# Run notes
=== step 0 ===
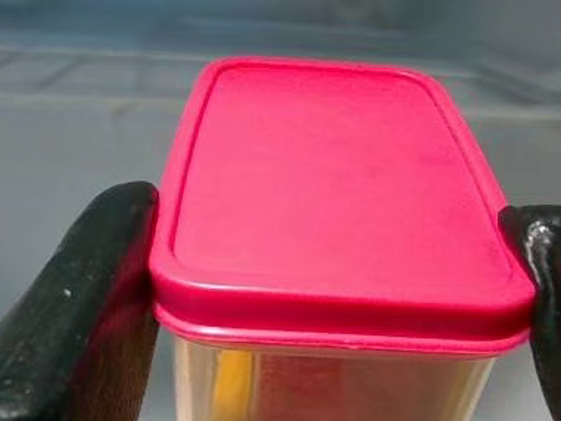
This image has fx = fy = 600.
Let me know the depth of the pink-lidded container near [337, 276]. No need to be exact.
0.08 m
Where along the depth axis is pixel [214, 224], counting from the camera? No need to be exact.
0.09 m
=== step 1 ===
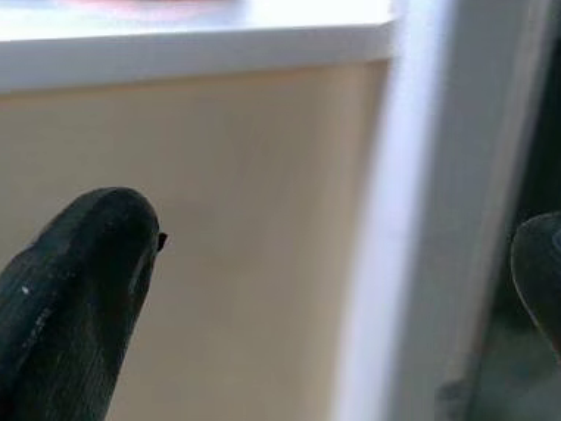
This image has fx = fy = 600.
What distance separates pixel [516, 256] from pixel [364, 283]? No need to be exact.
0.60 m
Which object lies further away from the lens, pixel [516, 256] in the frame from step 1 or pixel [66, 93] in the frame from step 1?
pixel [66, 93] in the frame from step 1
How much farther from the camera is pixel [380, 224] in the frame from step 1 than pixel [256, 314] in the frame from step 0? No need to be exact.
0.58 m
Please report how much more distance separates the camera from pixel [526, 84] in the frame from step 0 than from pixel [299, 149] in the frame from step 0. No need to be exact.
0.16 m
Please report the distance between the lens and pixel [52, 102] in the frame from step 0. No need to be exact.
0.22 m
